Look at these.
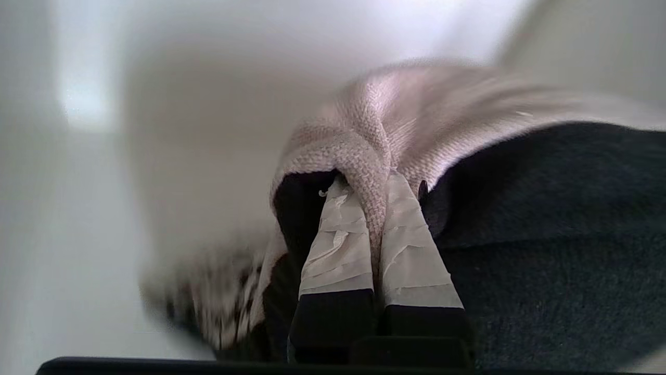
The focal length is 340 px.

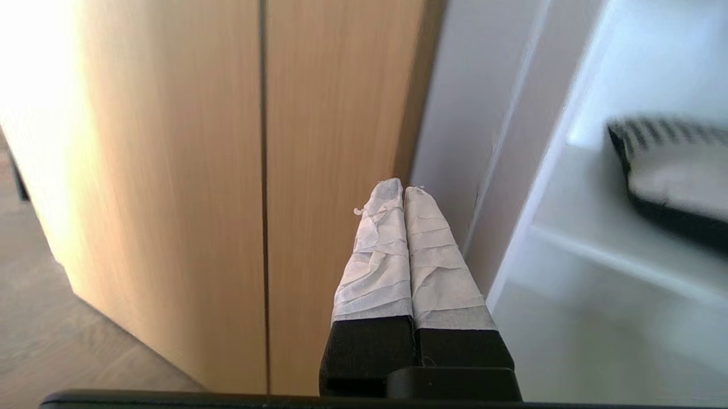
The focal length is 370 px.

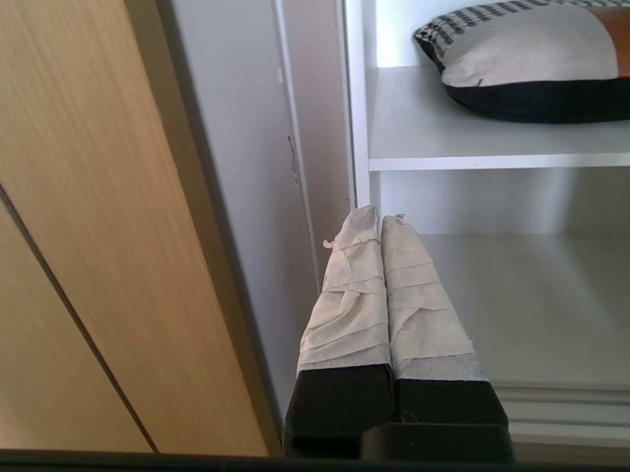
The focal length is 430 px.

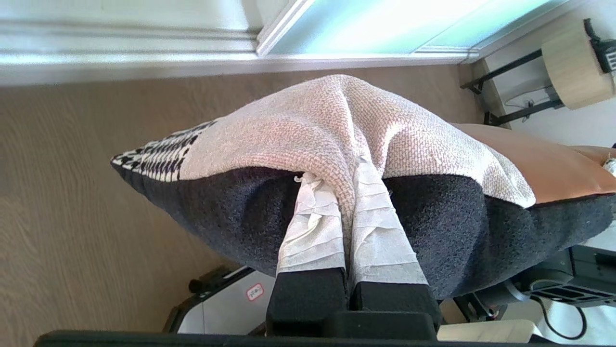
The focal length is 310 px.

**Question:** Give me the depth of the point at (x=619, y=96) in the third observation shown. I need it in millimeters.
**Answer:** 547mm

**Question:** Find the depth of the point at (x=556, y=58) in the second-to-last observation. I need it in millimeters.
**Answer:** 534mm

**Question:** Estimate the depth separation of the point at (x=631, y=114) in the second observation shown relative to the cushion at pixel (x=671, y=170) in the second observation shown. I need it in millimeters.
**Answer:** 217mm

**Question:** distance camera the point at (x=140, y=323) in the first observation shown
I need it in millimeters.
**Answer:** 283mm

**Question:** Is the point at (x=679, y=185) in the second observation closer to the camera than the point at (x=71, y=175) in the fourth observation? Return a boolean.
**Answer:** true

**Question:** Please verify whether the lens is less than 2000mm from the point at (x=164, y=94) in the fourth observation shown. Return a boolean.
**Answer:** true

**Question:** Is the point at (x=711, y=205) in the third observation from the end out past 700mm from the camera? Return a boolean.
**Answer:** false

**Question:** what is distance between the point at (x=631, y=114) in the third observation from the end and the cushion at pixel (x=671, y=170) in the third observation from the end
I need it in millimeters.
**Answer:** 277mm

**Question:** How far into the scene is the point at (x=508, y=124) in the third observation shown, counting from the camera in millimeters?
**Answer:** 601mm

